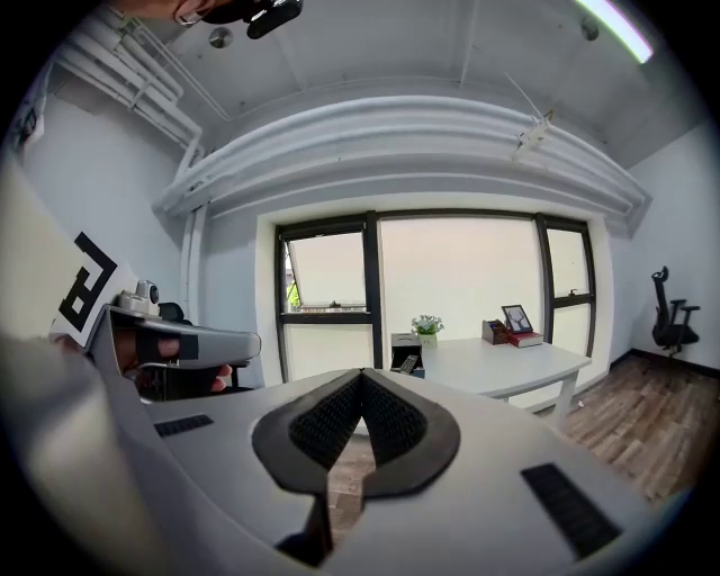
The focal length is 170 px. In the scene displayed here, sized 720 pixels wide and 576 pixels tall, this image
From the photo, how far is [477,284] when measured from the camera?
50.86 inches

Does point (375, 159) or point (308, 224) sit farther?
point (308, 224)

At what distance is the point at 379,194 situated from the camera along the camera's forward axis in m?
1.104

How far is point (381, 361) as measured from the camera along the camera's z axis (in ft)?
4.297

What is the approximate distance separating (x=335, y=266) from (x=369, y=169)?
88.8 cm

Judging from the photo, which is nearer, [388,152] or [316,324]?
[388,152]

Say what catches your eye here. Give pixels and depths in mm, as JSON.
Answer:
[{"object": "remote", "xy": [408, 363], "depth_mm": 665}]

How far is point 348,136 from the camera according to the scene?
2.624 feet

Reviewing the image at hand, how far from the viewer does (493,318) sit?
49.44 inches

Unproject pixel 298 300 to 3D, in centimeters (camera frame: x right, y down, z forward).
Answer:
(-67.3, 15.1, 173.0)

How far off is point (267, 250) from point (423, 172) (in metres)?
1.417

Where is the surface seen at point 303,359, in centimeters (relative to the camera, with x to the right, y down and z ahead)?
(-57.1, 70.4, 152.0)

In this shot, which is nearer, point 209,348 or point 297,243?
point 209,348

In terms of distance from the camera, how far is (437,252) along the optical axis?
1.357m

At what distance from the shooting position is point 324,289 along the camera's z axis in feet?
5.415

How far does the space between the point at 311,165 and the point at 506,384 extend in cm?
160.7

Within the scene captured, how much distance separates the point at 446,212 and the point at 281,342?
6.187 feet

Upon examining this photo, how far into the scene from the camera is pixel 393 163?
3.585 feet
